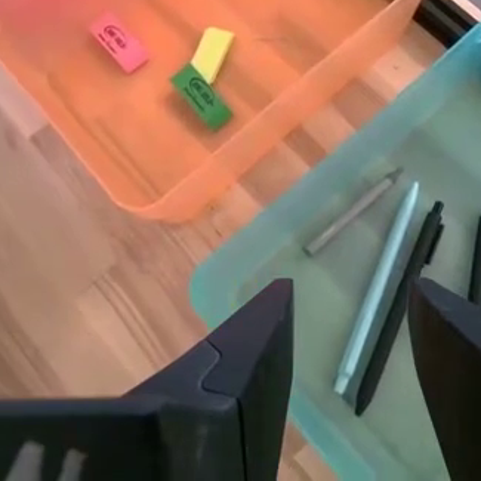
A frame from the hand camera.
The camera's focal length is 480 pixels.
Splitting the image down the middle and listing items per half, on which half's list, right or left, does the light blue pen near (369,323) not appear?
Left
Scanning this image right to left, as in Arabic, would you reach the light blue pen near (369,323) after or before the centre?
Before
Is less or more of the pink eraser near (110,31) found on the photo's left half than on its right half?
More
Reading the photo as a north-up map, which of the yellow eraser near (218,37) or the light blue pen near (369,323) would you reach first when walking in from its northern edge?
The yellow eraser
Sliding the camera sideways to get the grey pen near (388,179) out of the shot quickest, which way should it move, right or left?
Left
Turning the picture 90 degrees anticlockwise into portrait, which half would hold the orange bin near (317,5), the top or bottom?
Top
